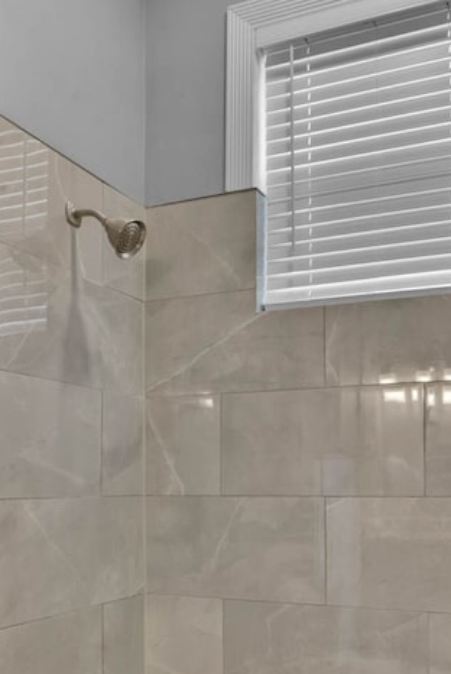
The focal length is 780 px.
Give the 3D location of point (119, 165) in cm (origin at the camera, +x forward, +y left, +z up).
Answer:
(230, 29, 46)

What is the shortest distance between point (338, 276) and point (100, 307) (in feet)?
2.08

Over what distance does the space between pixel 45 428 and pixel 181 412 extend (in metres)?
0.45

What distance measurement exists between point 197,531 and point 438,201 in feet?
3.56

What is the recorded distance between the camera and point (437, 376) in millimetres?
1899

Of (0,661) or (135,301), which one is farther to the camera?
(135,301)

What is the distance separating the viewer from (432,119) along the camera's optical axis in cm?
208

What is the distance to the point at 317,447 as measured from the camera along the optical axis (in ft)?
6.59

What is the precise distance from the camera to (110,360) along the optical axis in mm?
2148

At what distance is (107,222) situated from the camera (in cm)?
204

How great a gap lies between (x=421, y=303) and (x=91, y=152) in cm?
95

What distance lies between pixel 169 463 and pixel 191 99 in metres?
1.04

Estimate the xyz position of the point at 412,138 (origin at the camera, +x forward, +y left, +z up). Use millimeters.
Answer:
(2097, -489, 506)

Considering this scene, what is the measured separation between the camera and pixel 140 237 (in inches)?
79.7

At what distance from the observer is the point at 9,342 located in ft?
5.95

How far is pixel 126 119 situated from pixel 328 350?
89 cm

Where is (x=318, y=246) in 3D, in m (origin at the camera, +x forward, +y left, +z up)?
(2.16, -0.25, 0.24)

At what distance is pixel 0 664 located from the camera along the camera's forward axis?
166 cm

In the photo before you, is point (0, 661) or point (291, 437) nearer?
point (0, 661)

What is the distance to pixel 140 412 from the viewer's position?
88.8 inches
